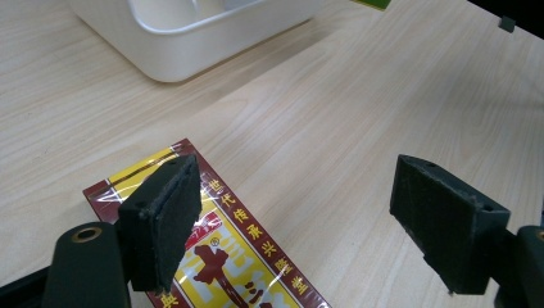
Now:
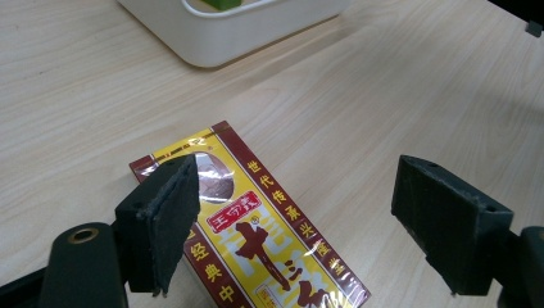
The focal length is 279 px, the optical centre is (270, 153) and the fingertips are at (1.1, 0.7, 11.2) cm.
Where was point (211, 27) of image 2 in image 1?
[171, 44]
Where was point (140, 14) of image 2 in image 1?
[101, 30]
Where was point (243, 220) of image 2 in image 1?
[202, 242]
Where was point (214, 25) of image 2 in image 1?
[174, 41]
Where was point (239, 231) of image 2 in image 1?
[198, 255]
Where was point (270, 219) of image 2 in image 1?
[231, 240]
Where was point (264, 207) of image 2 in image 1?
[225, 227]
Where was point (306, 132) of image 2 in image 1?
[275, 143]
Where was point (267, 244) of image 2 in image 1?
[227, 266]
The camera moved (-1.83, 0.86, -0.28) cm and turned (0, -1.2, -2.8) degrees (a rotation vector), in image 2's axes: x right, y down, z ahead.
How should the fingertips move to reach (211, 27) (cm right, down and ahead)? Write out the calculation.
Match in image 1: (171, 44)
Lens distortion: small
Corrected for the turn = (171, 44) rotated by (0, 1.2, 2.8) degrees = (183, 40)
Shift in x = 183 - 211 = -28 px
Pixels from centre = 183 - 270 = -87 px
Depth = (focal length × move right - pixels from centre × move ahead) / shift = (279 × (-1.83) - (-87) × (-0.28)) / (-28) = (-510.57 - 24.36) / (-28) = -534.93 / (-28) = 19.1 cm
Right of the camera = (x - centre x) × depth / focal length = (211 - 270) × 19.1 / 279 = -4.0 cm
Down from the camera = (y - centre y) × depth / focal length = (27 - 153) × 19.1 / 279 = -8.6 cm
Offset = (right, down, depth) - fingertips = (-4.0, -8.6, 19.1) - (1.1, 0.7, 11.2) = (-5.1, -9.3, 7.9) cm
Is that point where the fingertips would close? no
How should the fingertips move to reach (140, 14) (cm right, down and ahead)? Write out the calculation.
Match in image 1: (101, 30)
Lens distortion: small
Corrected for the turn = (101, 30) rotated by (0, 1.2, 2.8) degrees = (115, 24)
Shift in x = 115 - 140 = -25 px
Pixels from centre = 115 - 270 = -155 px
Depth = (focal length × move right - pixels from centre × move ahead) / shift = (279 × (-1.83) - (-155) × (-0.28)) / (-25) = (-510.57 - 43.4) / (-25) = -553.97 / (-25) = 22.2 cm
Right of the camera ≈ -10.5 cm
Down from the camera ≈ -11.2 cm
Offset = (right, down, depth) - fingertips = (-10.5, -11.2, 22.2) - (1.1, 0.7, 11.2) = (-11.6, -11.9, 11.0) cm
Is that point where the fingertips would close? no
